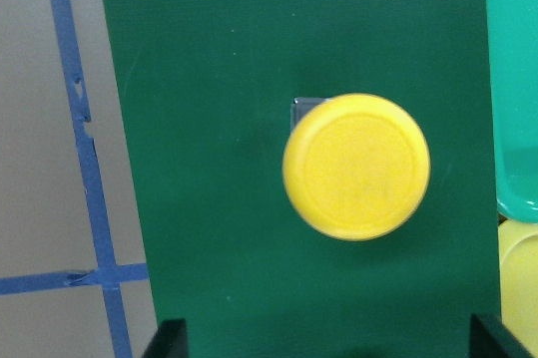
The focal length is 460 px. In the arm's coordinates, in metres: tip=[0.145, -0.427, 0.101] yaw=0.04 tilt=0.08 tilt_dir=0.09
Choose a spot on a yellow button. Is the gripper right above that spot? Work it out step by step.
Yellow button: pixel (356, 155)
Spot straight below the gripper: (313, 289)
Offset right in the image ≈ 0.007 m
Offset up in the image ≈ 0.062 m
Image right, in the arm's axes = (cos(yaw), sin(yaw)) = (cos(0.04), sin(0.04)) = (0.999, 0.040)
Image up, in the arm's axes = (-sin(yaw), cos(yaw)) = (-0.040, 0.999)
Move = offset right × image right + offset up × image up = 0.007 × (0.999, 0.040) + 0.062 × (-0.040, 0.999) = (0.005, 0.062) m
Target = tip + move = (0.145, -0.427) + (0.005, 0.062) = (0.150, -0.365) m
Distance to move = √(0.005² + 0.062²) = 0.062 m
Lined up (within 0.02 m)? 0.062 ≥ 0.02, so no
